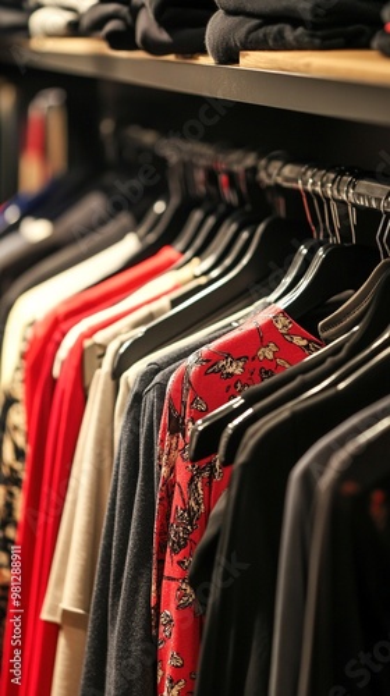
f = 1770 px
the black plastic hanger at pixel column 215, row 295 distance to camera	6 ft
